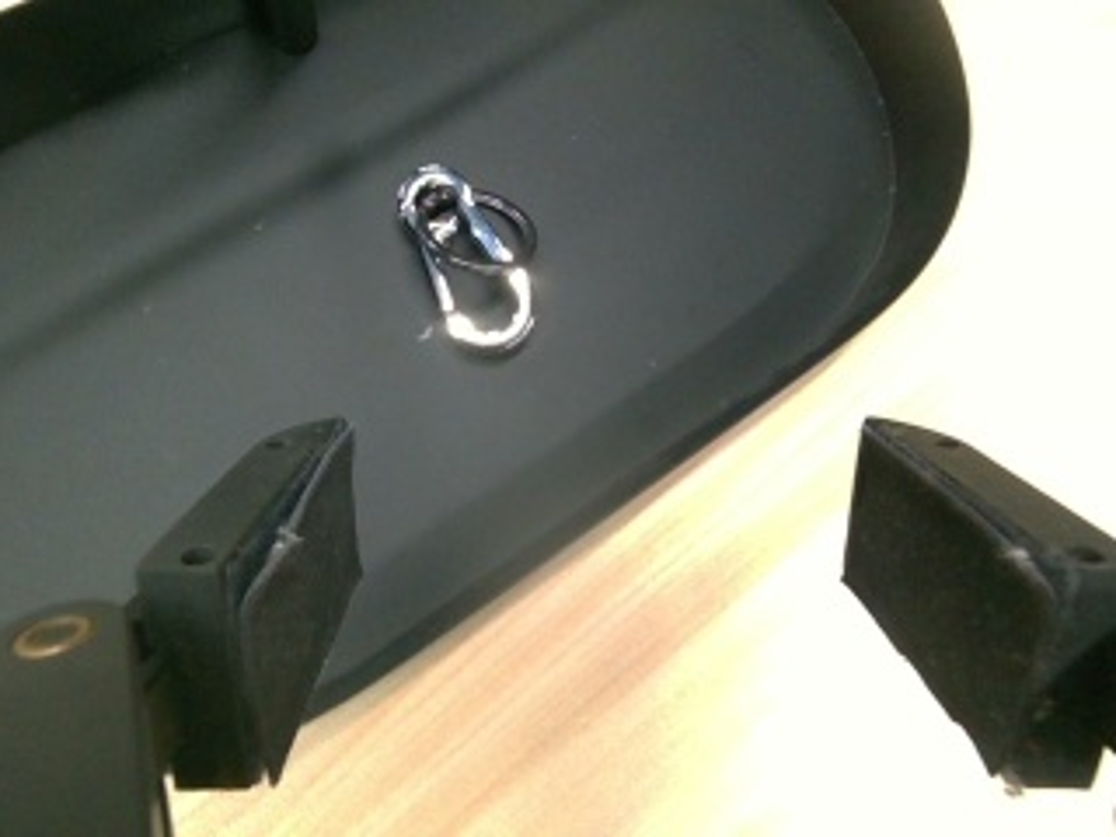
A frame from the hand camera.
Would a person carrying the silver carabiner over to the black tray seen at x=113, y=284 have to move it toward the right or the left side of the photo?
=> Left.
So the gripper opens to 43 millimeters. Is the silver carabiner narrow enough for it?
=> Yes.
